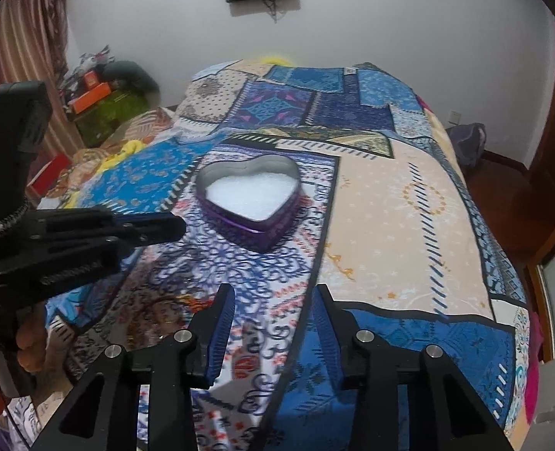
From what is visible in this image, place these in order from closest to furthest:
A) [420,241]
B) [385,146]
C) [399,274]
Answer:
[399,274] → [420,241] → [385,146]

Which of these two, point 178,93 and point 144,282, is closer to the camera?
point 144,282

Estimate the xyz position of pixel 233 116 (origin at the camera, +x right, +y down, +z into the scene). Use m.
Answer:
(-0.108, -0.270, 0.537)

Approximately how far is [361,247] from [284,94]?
1.710ft

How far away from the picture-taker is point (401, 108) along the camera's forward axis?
51.2 cm

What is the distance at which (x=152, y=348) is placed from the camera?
69 millimetres

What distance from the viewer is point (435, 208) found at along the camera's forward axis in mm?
217

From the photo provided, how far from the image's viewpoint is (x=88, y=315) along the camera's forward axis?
15.7 cm

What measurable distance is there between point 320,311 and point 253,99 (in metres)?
0.601

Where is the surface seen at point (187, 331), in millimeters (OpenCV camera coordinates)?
(-32, 38, 75)

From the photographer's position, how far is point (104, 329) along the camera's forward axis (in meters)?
0.144

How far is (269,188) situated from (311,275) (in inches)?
3.40

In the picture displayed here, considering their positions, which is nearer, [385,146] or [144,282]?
[144,282]

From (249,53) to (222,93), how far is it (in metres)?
0.922

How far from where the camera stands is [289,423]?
0.284 ft

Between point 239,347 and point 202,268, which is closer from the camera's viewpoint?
point 239,347

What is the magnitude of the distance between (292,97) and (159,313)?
57.0 cm

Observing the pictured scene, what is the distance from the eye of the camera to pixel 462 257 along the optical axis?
172mm

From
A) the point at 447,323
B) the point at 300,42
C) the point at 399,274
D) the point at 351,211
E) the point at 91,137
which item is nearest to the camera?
the point at 447,323

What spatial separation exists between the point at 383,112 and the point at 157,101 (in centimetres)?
171.1

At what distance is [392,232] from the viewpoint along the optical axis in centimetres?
20.0

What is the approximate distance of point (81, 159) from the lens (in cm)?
78.0

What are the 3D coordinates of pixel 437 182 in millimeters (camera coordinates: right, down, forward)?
(201, -55, 247)
